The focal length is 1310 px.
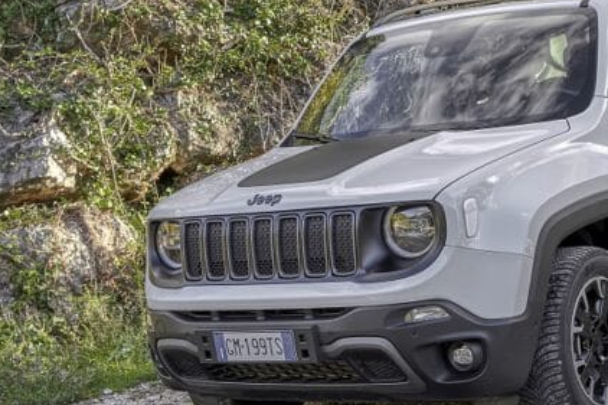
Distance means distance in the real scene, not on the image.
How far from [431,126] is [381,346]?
55.6 inches

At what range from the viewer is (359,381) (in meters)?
5.15

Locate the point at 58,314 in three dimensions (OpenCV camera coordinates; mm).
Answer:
(-1712, 786, 9357)

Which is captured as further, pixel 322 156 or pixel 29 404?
pixel 29 404

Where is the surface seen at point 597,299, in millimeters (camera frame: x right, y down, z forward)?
(1232, 407, 5435)

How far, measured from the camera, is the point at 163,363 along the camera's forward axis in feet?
18.9

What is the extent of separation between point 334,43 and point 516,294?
7192 millimetres

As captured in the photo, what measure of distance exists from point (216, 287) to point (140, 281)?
4389mm

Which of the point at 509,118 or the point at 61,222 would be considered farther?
the point at 61,222

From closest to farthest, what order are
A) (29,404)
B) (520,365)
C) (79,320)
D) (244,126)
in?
(520,365) → (29,404) → (79,320) → (244,126)

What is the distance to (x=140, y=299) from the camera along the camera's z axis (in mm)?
9490

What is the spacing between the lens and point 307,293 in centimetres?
513

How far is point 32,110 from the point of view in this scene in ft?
34.6

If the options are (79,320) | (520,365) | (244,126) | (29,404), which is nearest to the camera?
(520,365)

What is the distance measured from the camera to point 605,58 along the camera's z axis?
593cm

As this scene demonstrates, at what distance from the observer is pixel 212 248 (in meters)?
5.50

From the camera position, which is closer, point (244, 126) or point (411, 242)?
point (411, 242)

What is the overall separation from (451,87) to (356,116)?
524mm

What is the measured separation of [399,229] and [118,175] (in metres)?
5.66

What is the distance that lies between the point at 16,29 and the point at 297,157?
6243 millimetres

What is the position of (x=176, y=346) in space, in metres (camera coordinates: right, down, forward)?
(-0.53, 0.61, 5.59)

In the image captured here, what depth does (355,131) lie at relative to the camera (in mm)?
6306

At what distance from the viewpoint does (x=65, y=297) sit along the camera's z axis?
9471 mm
